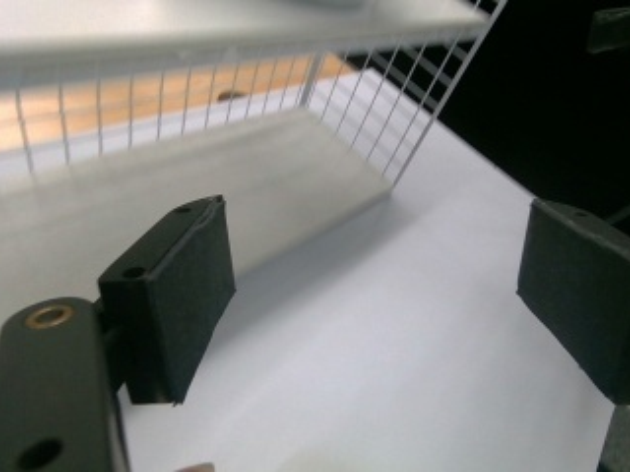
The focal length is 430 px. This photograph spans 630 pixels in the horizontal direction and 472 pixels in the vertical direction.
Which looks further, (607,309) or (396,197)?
(396,197)

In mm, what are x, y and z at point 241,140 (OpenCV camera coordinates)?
(-73, -96, 436)

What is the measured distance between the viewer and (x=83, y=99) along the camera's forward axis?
1.356ft

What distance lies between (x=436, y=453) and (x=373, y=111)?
439 millimetres

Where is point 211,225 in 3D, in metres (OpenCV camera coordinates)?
(-0.022, -0.002, 0.093)

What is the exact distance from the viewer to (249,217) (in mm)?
372

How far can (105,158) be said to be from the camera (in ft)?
1.202

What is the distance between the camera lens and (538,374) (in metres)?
0.371

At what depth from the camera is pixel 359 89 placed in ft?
2.033

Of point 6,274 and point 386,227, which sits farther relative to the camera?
point 386,227

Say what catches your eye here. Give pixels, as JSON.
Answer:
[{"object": "rack", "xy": [404, 107]}]

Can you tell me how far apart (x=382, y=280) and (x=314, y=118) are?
220mm

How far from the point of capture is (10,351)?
62mm

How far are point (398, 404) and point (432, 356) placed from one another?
57 millimetres

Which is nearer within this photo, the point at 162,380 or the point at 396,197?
the point at 162,380

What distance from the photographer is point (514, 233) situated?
507 millimetres

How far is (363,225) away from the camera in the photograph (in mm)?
430

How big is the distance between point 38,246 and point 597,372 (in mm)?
325
